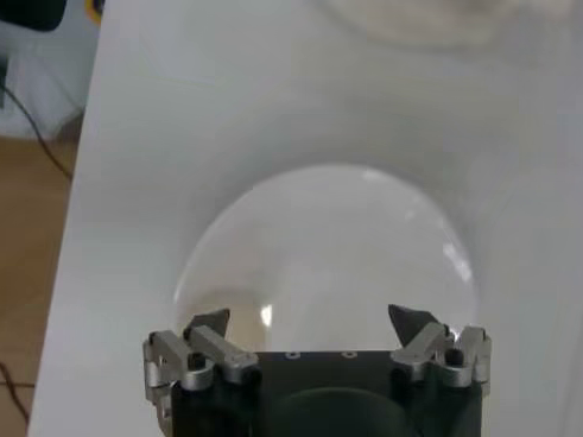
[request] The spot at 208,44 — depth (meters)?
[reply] Around 0.37m
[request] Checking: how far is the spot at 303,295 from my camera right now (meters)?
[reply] Around 0.40m
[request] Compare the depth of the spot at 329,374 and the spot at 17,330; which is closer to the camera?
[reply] The spot at 329,374
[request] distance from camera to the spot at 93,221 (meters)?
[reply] Around 0.36m
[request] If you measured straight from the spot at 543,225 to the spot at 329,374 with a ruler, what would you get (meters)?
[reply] Around 0.41m
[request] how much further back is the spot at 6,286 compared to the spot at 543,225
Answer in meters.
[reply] Around 0.59m
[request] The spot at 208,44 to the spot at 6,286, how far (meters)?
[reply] Around 1.02m
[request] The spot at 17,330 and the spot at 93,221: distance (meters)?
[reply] Around 0.94m
